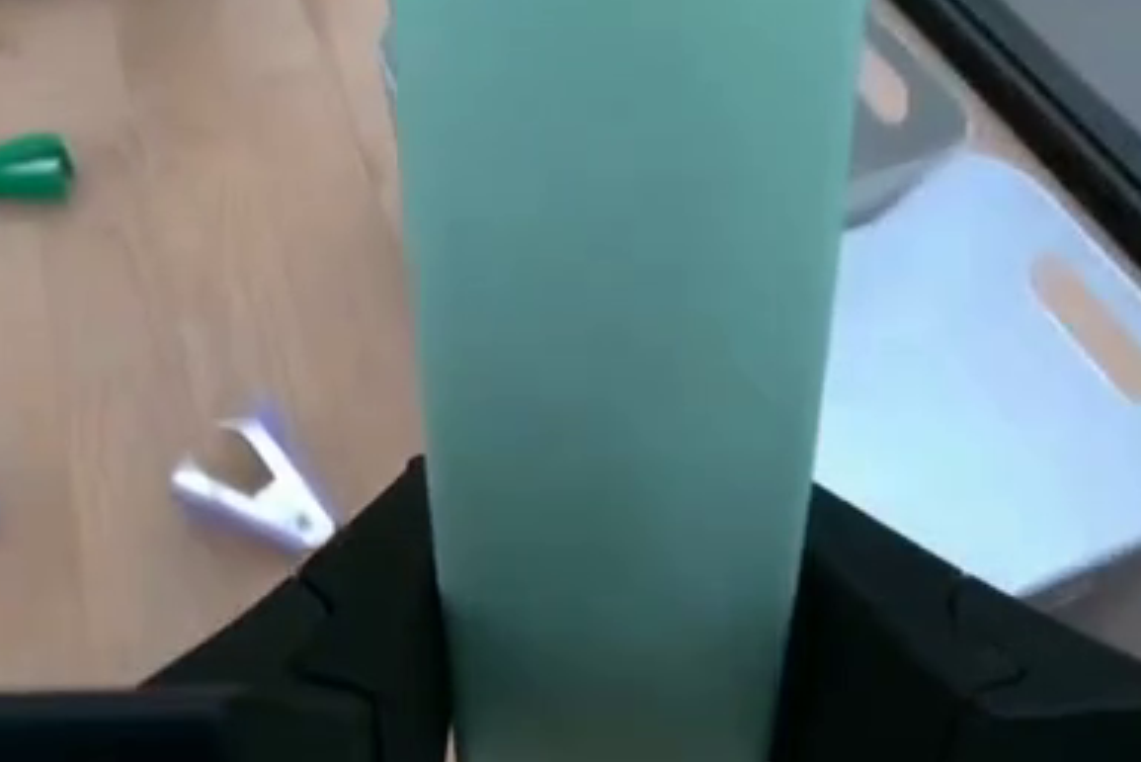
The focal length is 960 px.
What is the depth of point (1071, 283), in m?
0.322
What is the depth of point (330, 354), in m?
0.372
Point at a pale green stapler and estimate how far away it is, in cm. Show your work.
Position in the image: (626, 268)
Edge pixels: (416, 314), (831, 314)
Size in the image = 831 - 416 = 415 px
Actual size ~ 3.0 cm
Distance = focal length * actual size / size in the image = 960 * 3.0 / 415 = 6.9 cm
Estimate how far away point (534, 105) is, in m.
0.062
